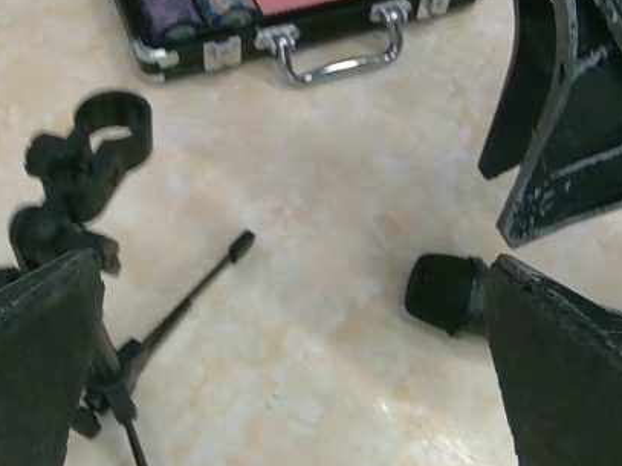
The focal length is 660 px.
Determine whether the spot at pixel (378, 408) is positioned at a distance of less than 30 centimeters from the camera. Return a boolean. false
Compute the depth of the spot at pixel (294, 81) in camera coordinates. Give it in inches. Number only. 19.7
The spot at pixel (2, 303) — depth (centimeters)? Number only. 10.9
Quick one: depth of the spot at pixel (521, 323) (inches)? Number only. 5.0
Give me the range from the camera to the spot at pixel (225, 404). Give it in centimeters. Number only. 38.0
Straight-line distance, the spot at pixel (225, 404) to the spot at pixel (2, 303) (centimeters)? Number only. 28.3
